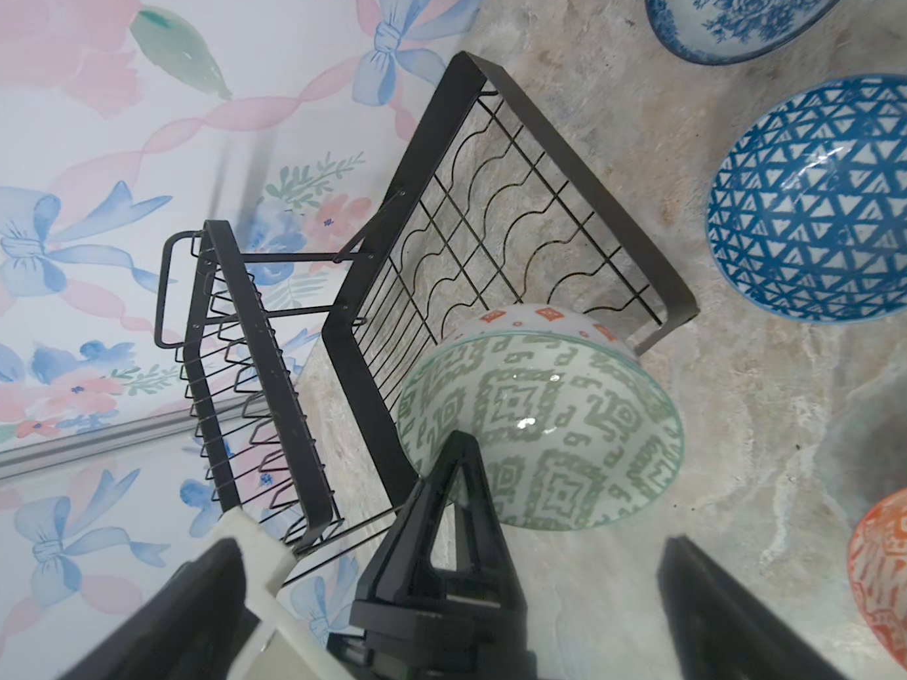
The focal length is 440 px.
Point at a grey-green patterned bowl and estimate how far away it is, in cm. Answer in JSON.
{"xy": [571, 419], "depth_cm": 22.9}
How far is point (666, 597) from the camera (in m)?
0.10
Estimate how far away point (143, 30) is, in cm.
35.4
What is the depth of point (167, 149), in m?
0.43
